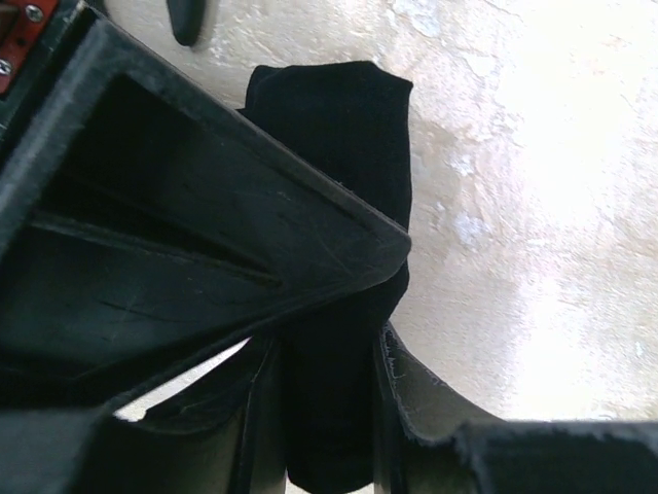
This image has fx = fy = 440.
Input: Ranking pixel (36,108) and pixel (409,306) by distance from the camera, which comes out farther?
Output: pixel (409,306)
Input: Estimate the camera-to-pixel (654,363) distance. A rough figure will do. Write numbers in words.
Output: six inches
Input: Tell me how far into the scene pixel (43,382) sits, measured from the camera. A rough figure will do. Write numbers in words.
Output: three inches
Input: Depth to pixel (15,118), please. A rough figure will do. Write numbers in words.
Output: three inches
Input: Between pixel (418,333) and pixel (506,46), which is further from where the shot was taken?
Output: pixel (418,333)
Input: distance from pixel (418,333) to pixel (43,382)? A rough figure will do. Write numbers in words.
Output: five inches
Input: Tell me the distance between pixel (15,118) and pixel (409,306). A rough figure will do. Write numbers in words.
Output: five inches
